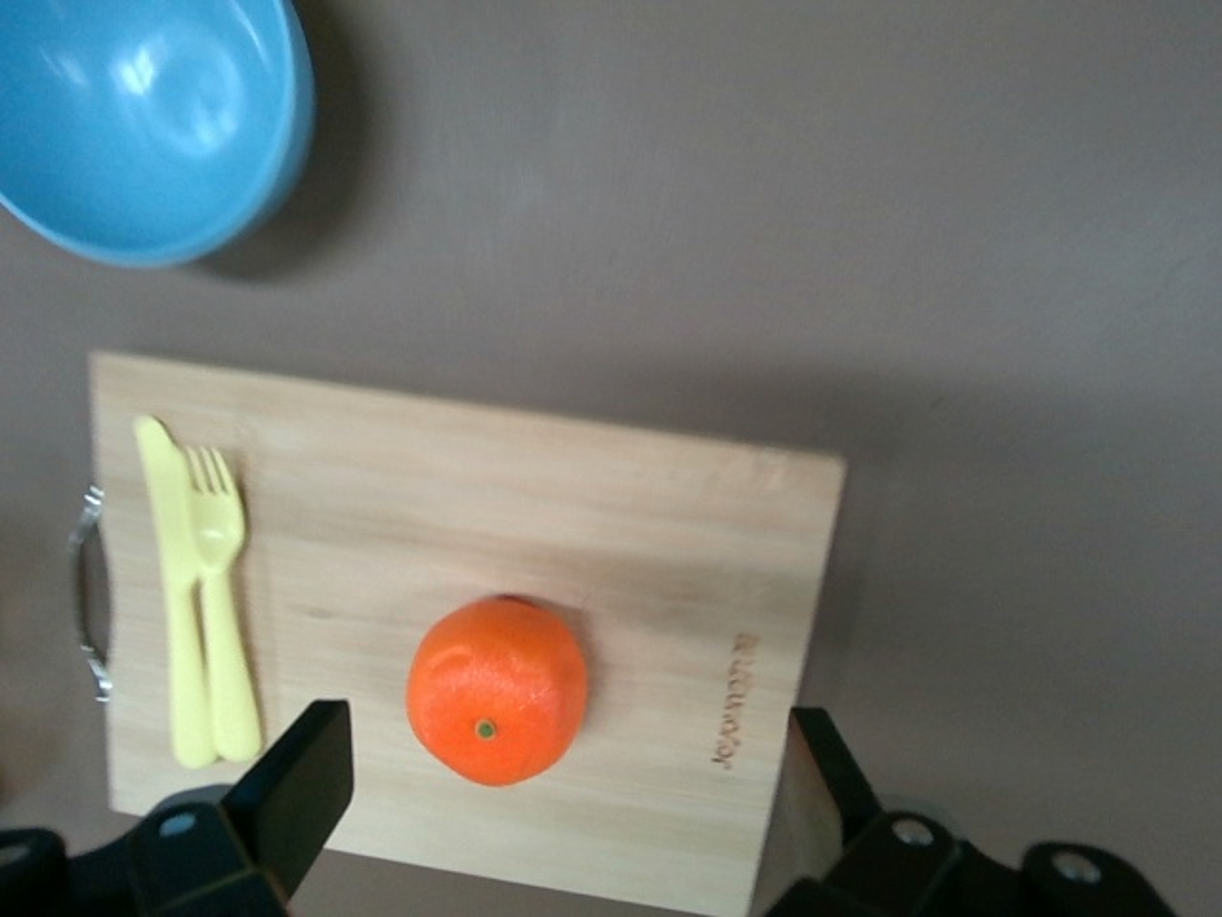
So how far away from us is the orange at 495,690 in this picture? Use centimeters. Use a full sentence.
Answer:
The orange at 495,690 appears at a camera distance of 28.8 centimeters.
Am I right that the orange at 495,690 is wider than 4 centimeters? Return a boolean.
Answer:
true
